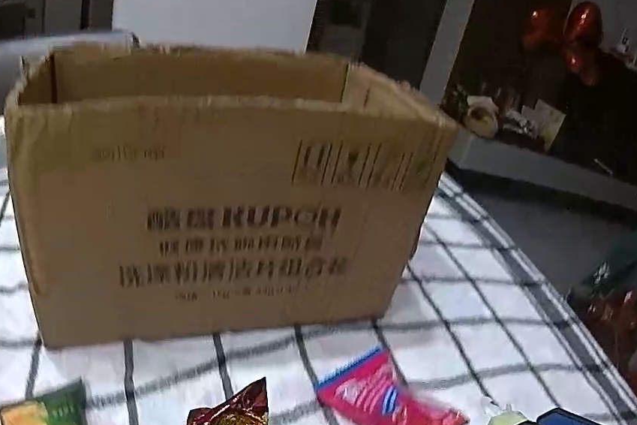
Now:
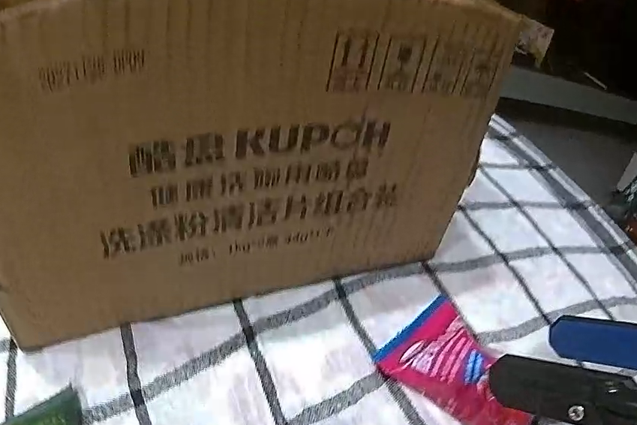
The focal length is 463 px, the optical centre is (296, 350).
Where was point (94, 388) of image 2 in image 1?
[97, 384]
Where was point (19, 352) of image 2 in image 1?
[43, 349]
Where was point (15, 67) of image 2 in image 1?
[78, 143]
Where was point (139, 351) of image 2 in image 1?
[135, 361]
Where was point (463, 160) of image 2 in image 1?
[401, 242]
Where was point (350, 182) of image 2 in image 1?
[308, 253]
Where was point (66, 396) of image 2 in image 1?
[75, 387]
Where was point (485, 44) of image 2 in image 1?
[421, 149]
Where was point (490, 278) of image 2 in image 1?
[430, 339]
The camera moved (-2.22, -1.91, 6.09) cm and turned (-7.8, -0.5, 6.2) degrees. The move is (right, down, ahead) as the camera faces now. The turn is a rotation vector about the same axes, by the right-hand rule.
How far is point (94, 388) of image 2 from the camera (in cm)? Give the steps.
Match in image 1: (97, 384)
Lens distortion: too large to triangulate
Estimated depth ≈ 19.1 cm
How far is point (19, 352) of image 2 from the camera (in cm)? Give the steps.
Match in image 1: (43, 349)
Lens distortion: too large to triangulate
Estimated depth ≈ 19.5 cm
